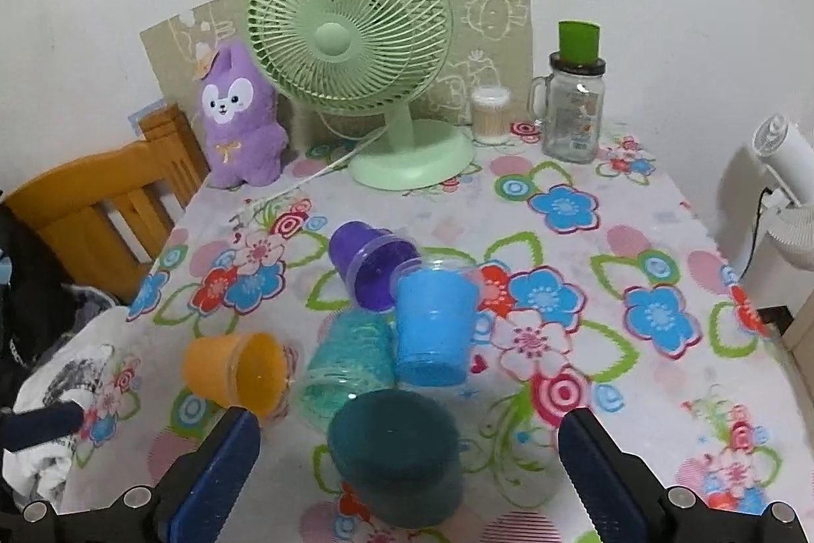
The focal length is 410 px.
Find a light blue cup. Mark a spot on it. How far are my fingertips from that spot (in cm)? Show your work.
Where the fingertips would meet: at (411, 413), depth ≈ 12.9 cm
Light blue cup: at (438, 292), depth ≈ 29.5 cm
Ahead = object depth − fingertip depth = 29.5 − 12.9 = 16.6 cm
Right of the fingertips ≈ 2.1 cm
Down from the fingertips ≈ -4.3 cm
Total distance = √(ahead² + right² + down²) = √(16.6² + 2.1² + (-4.3)²) = 17.3 cm
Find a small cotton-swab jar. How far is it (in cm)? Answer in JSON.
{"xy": [489, 102], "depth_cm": 50.0}
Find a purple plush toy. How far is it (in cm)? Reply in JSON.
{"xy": [245, 137], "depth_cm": 51.0}
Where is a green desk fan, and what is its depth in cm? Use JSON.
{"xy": [351, 19], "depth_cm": 29.9}
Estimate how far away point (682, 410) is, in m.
0.263
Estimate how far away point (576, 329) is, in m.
0.330
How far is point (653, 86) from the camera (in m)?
0.518
